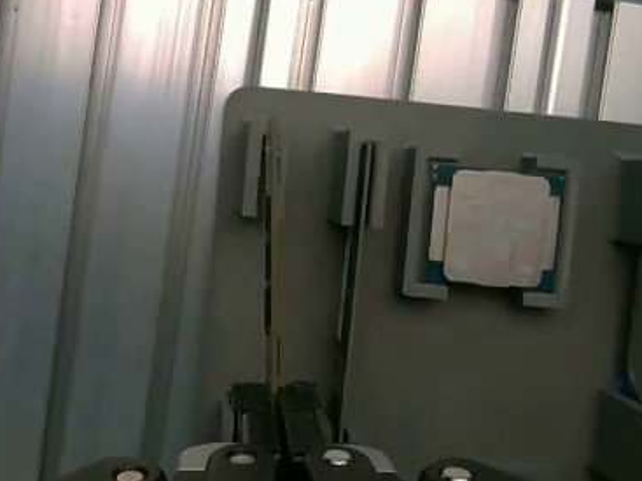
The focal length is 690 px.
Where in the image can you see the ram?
(272, 280)

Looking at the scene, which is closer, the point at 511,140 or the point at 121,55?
the point at 121,55

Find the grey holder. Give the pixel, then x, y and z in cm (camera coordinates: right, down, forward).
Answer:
(459,369), at (5.4, 5.1, 28.9)

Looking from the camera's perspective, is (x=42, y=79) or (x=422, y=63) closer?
(x=42, y=79)

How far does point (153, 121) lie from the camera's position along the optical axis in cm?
26.6

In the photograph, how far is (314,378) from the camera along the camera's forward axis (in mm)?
279

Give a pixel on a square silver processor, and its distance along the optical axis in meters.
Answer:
(495, 224), 0.273 meters

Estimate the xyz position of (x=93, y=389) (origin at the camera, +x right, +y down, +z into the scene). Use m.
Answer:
(-0.091, 0.060, 0.271)

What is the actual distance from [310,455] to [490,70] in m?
0.216

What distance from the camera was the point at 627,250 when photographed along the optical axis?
11.74 inches

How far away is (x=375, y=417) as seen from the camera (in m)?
0.285

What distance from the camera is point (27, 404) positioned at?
10.50 inches

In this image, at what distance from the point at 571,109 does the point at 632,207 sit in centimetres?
4.6

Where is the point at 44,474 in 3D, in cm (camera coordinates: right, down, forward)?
(-11.0, 9.4, 27.0)

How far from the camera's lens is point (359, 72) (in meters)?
0.278

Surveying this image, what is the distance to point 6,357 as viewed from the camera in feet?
0.865

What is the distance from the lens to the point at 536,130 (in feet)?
0.941

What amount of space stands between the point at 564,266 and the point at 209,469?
0.208 m

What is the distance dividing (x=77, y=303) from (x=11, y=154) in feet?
0.212
